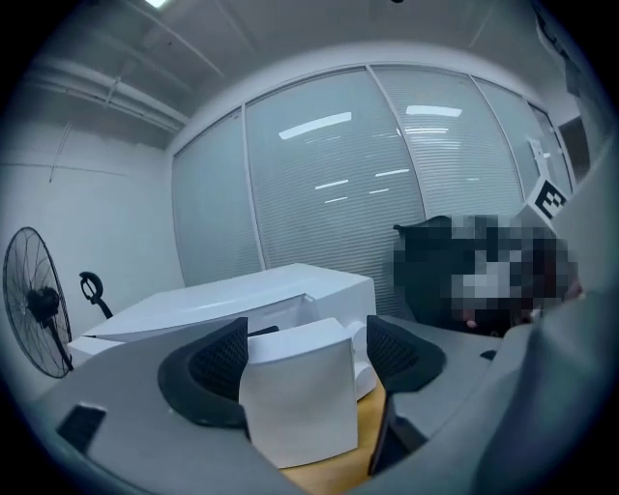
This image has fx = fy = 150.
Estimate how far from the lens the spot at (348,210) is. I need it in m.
0.828 meters
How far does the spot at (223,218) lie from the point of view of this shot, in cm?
103.0 centimeters
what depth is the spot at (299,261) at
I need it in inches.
36.5 inches
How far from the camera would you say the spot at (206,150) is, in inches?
40.9 inches
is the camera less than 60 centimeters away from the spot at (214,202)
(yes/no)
no
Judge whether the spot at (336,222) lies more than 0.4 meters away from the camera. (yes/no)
yes
